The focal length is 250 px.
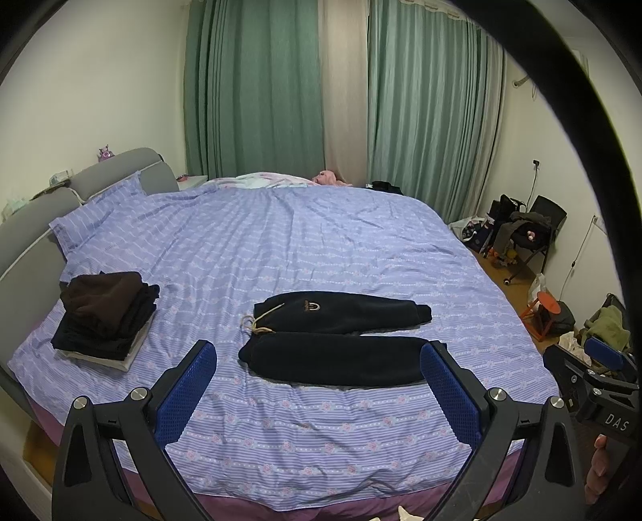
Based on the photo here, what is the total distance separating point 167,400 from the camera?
64 millimetres

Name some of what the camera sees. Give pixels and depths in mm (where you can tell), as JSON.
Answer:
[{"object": "grey headboard", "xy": [32, 225]}, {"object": "purple striped bed", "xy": [321, 249], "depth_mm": 925}]

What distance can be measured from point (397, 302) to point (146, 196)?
131.7cm

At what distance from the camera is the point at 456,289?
0.786 metres

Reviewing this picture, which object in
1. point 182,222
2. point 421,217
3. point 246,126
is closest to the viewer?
point 182,222

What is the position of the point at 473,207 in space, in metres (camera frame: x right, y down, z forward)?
(1.785, -0.723, 2.348)

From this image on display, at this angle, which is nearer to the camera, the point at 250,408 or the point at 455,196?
the point at 250,408

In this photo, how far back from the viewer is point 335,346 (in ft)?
1.739

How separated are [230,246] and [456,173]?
2.358m

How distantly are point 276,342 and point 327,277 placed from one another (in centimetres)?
32.1

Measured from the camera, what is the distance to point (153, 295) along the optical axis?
0.583 metres

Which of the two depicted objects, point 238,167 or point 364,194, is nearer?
point 364,194

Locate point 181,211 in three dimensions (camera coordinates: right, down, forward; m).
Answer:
(-0.709, -0.309, 1.122)

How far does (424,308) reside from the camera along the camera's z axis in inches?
26.07

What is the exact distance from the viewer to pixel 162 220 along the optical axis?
975 mm

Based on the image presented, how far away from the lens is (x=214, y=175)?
2.233 m

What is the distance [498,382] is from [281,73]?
2.555 m

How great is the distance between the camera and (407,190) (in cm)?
230.1
